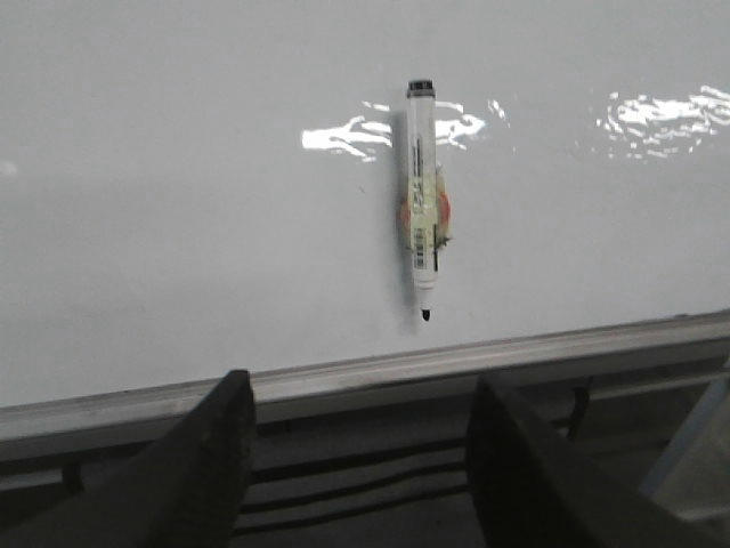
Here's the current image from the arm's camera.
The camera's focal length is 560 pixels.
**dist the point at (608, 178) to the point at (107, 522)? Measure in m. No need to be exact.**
About 0.34 m.

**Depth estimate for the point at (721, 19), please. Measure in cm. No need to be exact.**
About 35 cm.

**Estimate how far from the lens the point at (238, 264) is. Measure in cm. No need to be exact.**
About 32 cm.

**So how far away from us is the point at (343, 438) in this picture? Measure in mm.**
About 433 mm.

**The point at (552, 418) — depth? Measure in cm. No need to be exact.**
About 47 cm.

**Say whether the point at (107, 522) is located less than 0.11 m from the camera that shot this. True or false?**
True.

